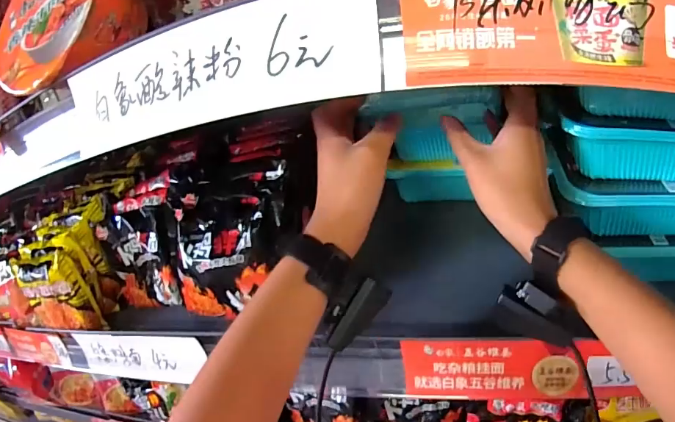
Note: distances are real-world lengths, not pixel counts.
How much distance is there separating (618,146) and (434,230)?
0.921 ft

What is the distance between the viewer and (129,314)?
59.1cm

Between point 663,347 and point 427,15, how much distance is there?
26.8cm

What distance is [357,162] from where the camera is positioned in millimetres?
361

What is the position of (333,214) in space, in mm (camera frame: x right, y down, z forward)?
(-3, 3, 355)

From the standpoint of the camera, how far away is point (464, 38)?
224mm

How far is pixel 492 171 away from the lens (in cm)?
34.2

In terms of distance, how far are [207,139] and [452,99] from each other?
15.49 inches

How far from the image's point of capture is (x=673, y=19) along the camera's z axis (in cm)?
18.5

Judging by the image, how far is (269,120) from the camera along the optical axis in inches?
26.07

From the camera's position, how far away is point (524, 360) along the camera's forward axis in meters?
0.37

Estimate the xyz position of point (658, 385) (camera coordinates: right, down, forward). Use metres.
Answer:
(0.230, 0.118, 0.247)

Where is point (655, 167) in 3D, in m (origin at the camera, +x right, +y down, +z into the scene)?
(0.277, -0.053, 0.332)

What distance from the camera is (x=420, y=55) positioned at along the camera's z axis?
0.761 ft

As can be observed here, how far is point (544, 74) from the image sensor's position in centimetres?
21.5
